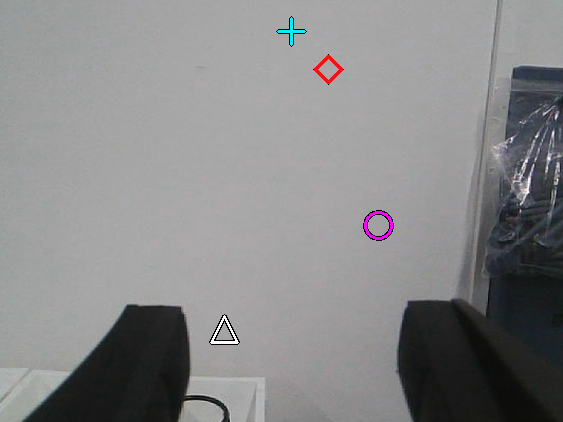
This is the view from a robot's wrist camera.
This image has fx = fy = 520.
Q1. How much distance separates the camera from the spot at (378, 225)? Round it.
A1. Approximately 76 centimetres

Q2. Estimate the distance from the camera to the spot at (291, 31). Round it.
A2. Approximately 72 centimetres

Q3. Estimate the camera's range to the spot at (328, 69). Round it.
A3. Approximately 72 centimetres

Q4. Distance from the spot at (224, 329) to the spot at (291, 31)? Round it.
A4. Approximately 44 centimetres

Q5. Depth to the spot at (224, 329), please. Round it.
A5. Approximately 78 centimetres

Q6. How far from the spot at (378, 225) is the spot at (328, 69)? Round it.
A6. Approximately 23 centimetres

